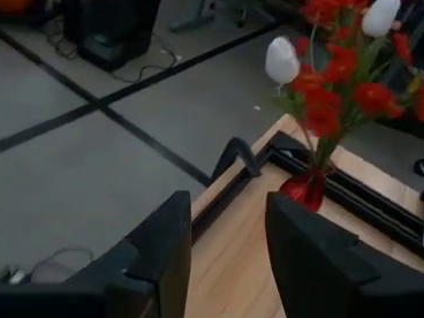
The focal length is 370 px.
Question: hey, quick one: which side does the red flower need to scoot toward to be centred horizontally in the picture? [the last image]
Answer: Left.

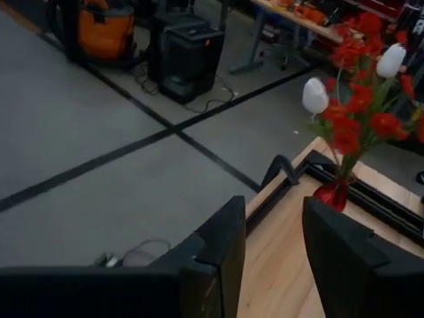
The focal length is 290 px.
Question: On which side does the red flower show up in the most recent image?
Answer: Right.

